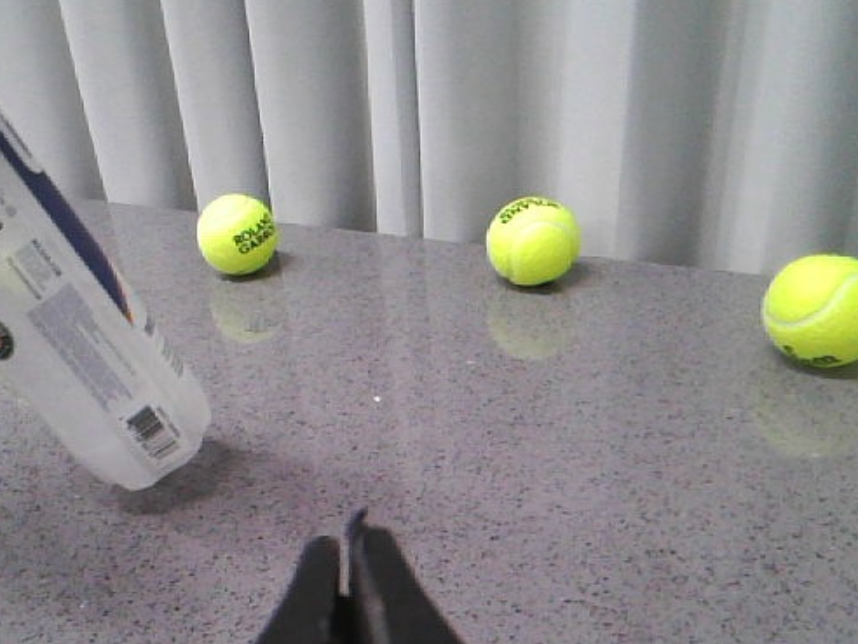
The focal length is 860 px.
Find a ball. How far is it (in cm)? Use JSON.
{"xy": [830, 302], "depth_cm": 50.1}
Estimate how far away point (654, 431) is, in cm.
48.9
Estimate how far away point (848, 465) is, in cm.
44.7
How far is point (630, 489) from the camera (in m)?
0.45
